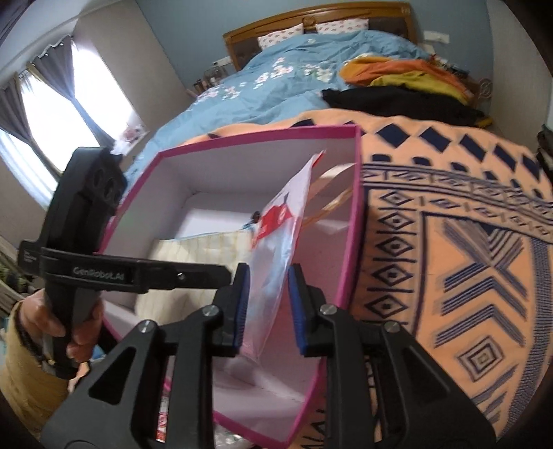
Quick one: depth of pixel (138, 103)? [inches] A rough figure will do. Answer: Pixel (138, 103) sits about 74 inches away.
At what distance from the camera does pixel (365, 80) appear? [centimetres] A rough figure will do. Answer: Around 61 centimetres.
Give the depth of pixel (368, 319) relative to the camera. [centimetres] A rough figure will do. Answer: 17 centimetres, roughly.
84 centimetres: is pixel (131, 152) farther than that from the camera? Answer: yes
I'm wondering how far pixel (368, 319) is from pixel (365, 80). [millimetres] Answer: roughly 787 millimetres
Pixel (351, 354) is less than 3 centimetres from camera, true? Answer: no
